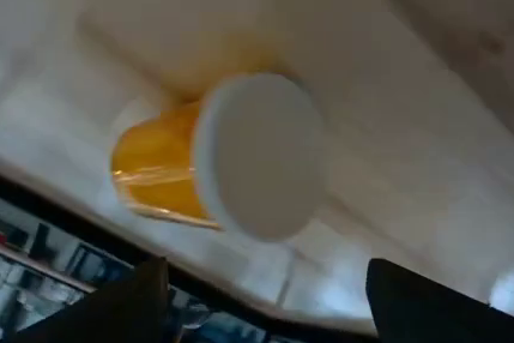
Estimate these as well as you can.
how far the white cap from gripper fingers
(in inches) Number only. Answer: 1.5
